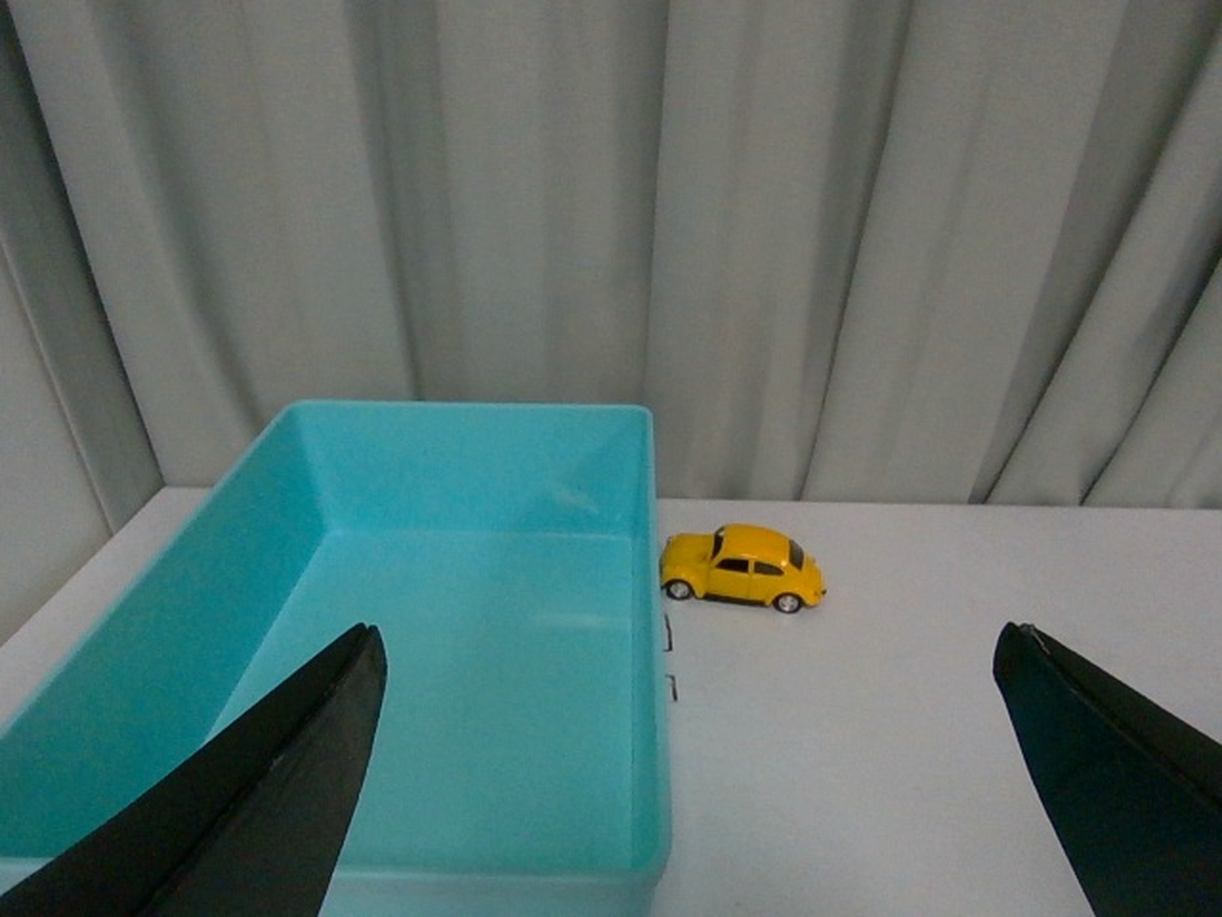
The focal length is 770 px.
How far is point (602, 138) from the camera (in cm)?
44.9
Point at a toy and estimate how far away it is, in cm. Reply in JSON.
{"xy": [753, 564], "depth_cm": 47.9}
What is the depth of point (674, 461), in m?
0.574
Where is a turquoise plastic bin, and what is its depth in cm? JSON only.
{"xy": [478, 530], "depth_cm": 55.0}
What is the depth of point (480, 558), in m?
0.525
